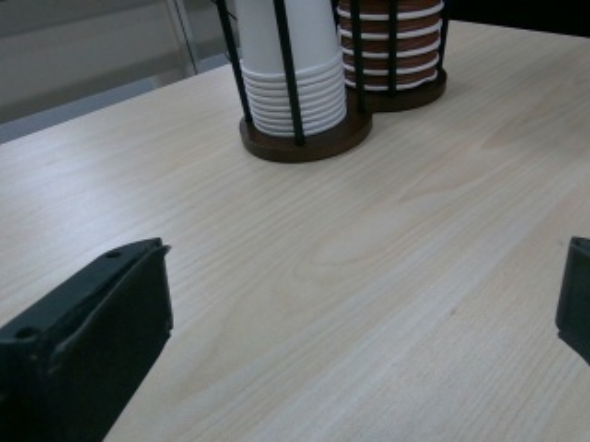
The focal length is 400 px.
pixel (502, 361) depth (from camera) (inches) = 6.0
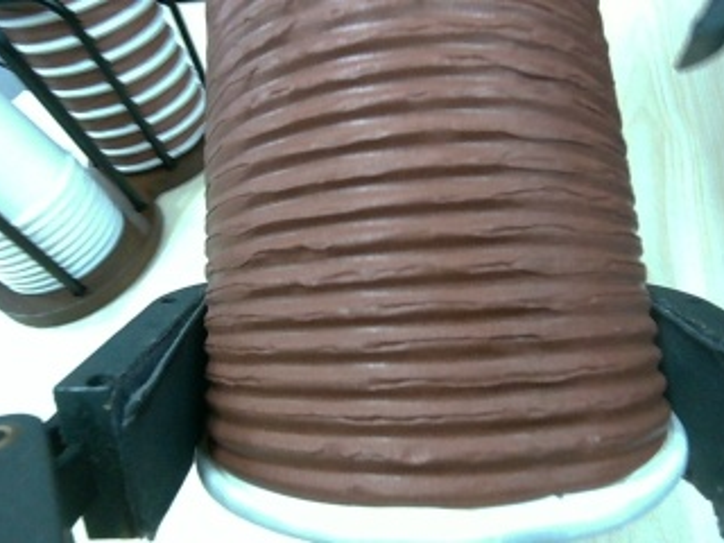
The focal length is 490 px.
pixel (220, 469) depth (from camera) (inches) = 2.8
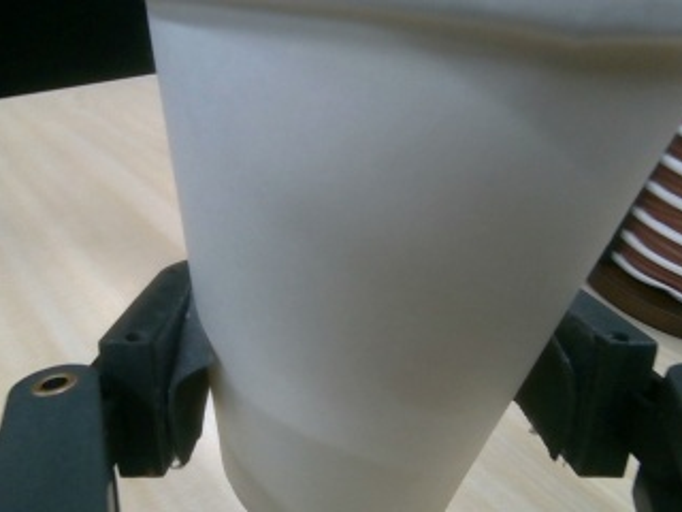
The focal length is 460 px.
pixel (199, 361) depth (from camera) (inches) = 2.5
